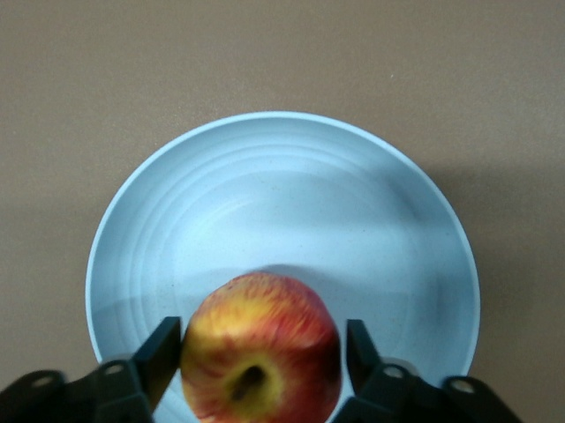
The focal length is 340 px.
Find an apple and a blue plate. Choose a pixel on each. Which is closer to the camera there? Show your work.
Apple: pixel (262, 348), depth ≈ 13.2 cm
Blue plate: pixel (388, 211), depth ≈ 17.9 cm
Comparison: 13.2 < 17.9
Closer to the camera: apple
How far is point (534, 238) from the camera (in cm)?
18.5
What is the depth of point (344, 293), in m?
0.191
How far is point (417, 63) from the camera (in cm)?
17.8
